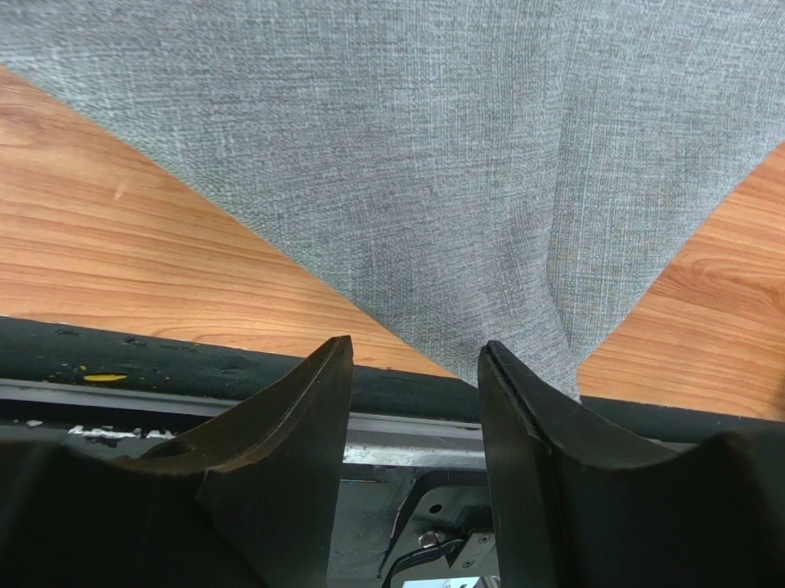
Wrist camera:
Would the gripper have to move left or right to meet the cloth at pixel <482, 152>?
right
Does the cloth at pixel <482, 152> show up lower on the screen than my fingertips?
no
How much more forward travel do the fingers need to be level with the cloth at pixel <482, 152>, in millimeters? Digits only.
43
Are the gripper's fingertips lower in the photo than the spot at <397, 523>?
no
